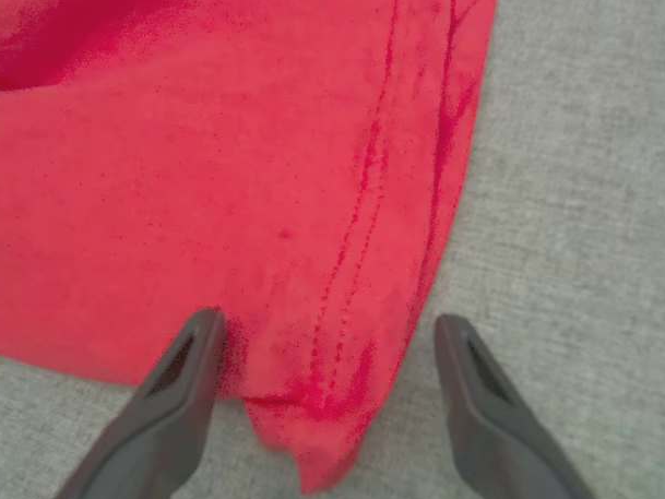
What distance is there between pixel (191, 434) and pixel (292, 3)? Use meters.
0.128 m
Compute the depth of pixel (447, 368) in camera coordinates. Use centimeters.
9.4 cm
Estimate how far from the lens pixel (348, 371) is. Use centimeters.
10.6 cm
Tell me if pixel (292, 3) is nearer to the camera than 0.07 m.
no
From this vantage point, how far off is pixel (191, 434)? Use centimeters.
8.3 cm
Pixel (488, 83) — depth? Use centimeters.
14.0 cm
